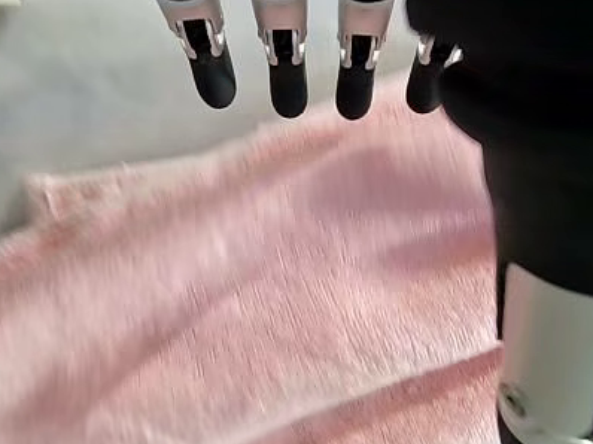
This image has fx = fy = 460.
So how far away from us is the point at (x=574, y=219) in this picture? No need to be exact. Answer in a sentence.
The depth of the point at (x=574, y=219) is 2 in.
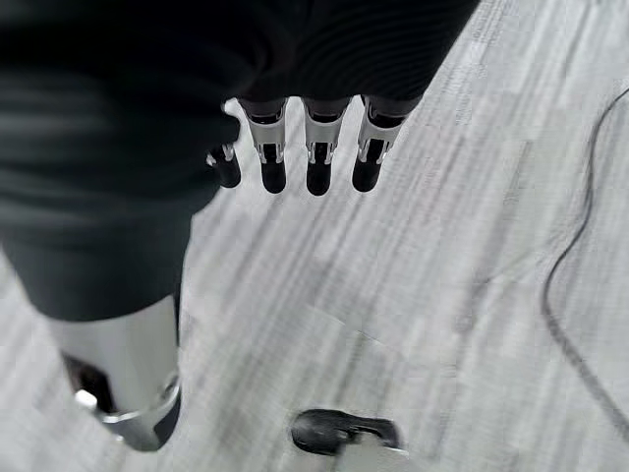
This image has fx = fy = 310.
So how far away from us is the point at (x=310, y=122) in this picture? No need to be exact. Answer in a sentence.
The depth of the point at (x=310, y=122) is 6 in.
